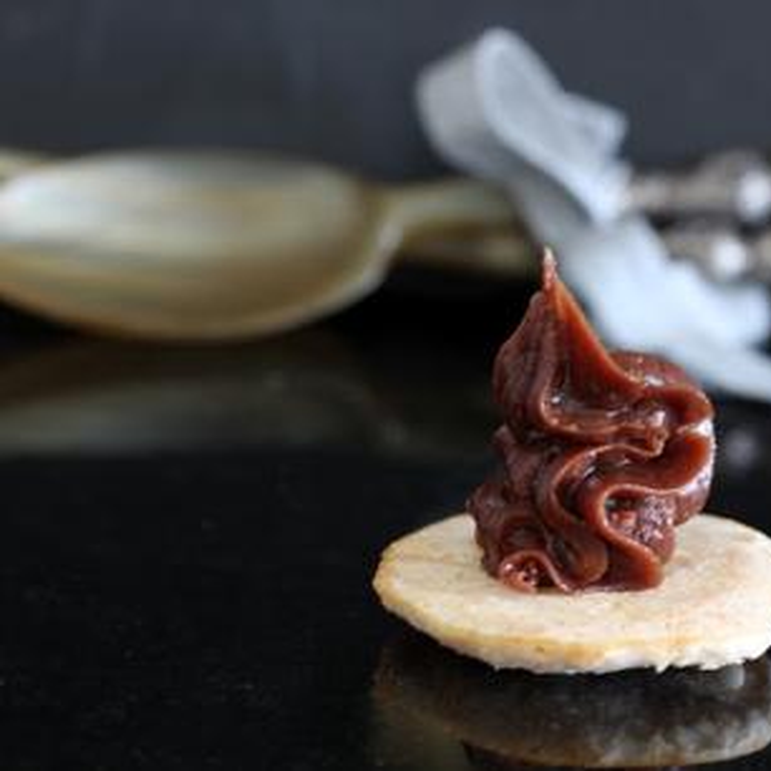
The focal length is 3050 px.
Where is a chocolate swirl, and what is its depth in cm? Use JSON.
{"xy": [588, 457], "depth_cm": 36.8}
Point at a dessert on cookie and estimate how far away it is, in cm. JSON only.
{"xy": [593, 522], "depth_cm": 36.4}
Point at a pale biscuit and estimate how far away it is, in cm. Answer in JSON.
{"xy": [595, 626], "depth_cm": 35.4}
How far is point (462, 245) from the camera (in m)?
0.55
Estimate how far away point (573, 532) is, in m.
0.37
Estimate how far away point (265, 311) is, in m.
0.54
